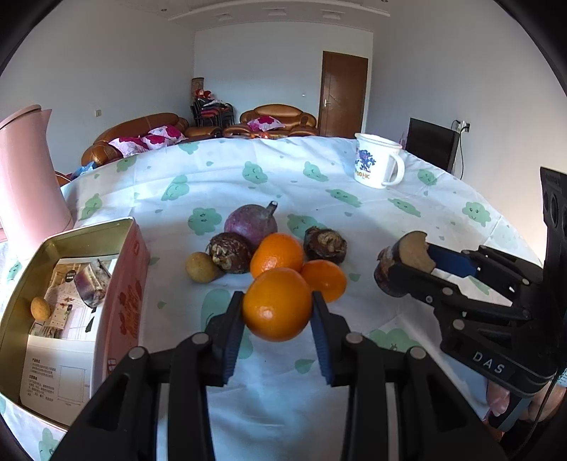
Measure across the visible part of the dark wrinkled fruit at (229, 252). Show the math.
Actual size: about 3.5 cm
Opposite edges: (229, 232), (229, 273)
Size in the image = 273 - 232 = 41 px
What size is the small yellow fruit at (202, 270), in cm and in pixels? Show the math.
Actual size: about 2.8 cm
Opposite edges: (191, 254), (210, 281)
Size in the image = sqrt((210 - 191)^2 + (281 - 254)^2) = 33 px
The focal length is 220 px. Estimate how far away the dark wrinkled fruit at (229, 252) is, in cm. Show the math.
Depth = focal length * actual size / size in the image = 220 * 3.5 / 41 = 18.8 cm
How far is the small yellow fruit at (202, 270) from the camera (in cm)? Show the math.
Depth = focal length * actual size / size in the image = 220 * 2.8 / 33 = 18.7 cm
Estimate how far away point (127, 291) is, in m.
0.134
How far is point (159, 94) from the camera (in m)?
2.574
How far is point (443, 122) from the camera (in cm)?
145.5
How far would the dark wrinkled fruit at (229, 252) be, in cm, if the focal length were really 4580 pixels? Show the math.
Depth = focal length * actual size / size in the image = 4580 * 3.5 / 41 = 391.0 cm
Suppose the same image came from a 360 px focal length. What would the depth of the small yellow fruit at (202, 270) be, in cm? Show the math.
Depth = focal length * actual size / size in the image = 360 * 2.8 / 33 = 30.5 cm
